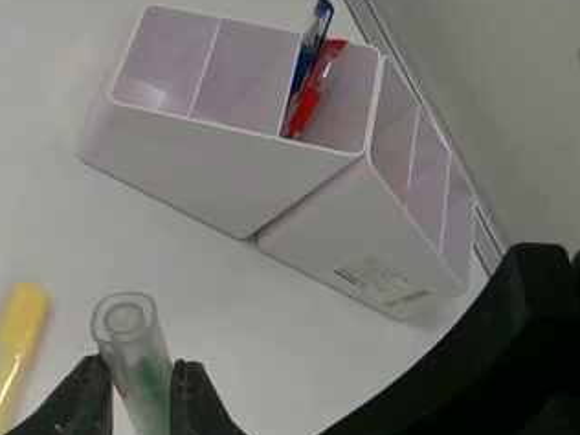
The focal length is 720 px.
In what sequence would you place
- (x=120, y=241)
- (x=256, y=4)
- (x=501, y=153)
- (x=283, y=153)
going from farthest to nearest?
(x=501, y=153)
(x=256, y=4)
(x=120, y=241)
(x=283, y=153)

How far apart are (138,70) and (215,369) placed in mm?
210

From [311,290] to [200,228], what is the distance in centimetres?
9.8

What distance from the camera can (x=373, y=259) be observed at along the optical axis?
1.707 feet

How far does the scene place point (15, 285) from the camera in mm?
419

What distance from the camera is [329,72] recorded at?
1.630ft

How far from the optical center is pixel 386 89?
516 millimetres

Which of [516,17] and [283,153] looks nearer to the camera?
[283,153]

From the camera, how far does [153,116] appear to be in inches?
17.14

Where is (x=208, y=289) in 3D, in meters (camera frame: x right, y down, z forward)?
(-0.057, 0.050, 0.499)

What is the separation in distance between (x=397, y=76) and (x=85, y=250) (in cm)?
23.8

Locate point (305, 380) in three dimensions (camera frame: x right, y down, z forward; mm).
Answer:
(11, 116, 512)

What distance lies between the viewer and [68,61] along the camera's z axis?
517 millimetres

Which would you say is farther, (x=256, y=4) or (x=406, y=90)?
(x=256, y=4)

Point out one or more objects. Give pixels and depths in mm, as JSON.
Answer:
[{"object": "white tray", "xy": [211, 155], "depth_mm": 455}, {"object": "blue pen", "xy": [318, 24], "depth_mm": 479}, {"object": "red pen", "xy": [318, 92], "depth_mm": 498}]

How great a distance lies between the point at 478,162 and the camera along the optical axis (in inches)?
31.29

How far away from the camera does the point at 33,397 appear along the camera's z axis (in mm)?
396

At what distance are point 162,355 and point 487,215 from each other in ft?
2.135
